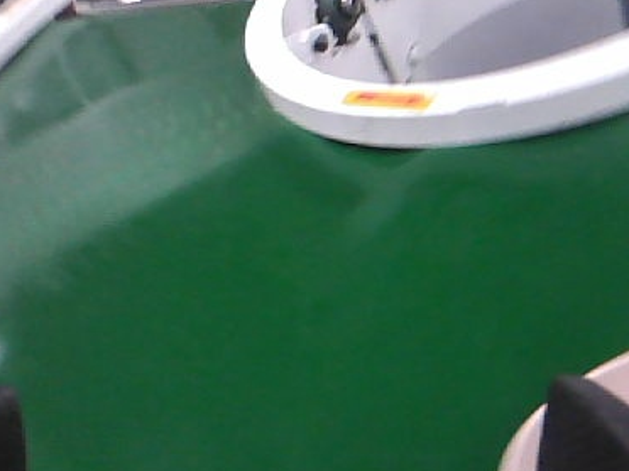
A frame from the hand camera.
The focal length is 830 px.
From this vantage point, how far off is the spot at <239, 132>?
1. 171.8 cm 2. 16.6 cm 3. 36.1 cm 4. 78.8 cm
4
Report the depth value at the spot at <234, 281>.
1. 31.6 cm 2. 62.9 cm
2
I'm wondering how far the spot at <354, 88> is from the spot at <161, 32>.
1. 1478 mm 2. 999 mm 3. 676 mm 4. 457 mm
4
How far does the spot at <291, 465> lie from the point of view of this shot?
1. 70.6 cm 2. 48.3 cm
2
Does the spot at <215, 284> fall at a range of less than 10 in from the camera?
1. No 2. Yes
1
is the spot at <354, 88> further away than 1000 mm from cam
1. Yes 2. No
2
